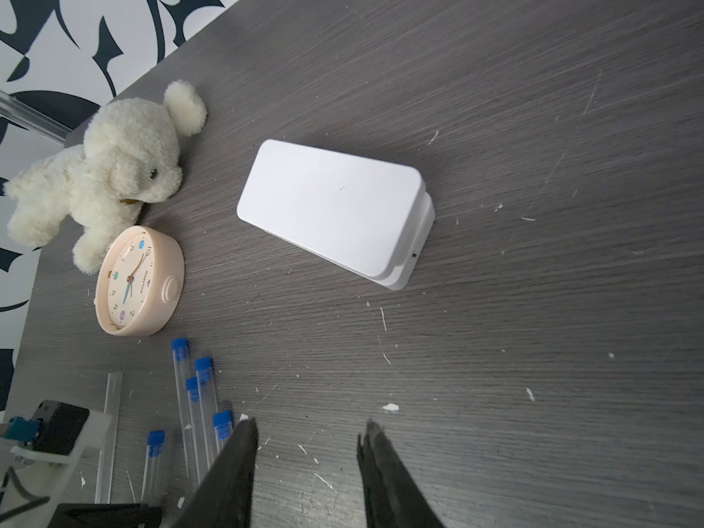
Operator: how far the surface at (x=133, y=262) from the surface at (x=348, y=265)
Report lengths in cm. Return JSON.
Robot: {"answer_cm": 29.3}
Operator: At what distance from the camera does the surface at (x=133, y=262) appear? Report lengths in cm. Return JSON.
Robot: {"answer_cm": 32.5}
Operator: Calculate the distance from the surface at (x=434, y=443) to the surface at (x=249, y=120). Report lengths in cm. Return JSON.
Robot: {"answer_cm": 35.0}
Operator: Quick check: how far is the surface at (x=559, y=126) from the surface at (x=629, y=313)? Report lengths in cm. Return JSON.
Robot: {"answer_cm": 11.1}
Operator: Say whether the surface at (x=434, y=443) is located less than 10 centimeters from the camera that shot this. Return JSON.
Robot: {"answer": false}
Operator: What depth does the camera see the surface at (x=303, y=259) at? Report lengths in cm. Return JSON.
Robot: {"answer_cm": 26.6}
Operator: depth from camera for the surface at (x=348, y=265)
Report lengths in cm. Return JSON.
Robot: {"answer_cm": 18.7}
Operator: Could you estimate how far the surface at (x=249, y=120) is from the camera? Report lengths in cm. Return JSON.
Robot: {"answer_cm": 34.0}
